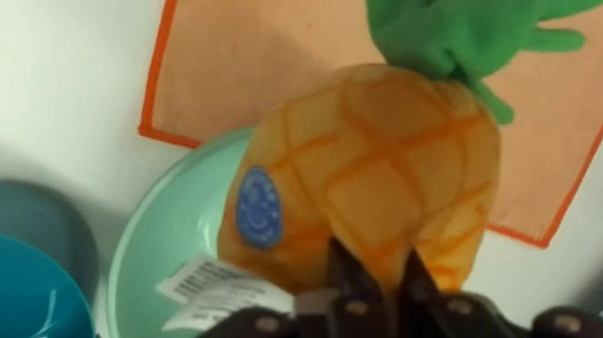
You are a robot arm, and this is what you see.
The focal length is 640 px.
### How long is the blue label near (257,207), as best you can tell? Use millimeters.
22 millimeters.

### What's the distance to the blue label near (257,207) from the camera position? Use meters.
0.173 meters.

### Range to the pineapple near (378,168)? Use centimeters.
15.5 centimeters.

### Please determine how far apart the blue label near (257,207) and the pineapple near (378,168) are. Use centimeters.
3.5 centimeters.

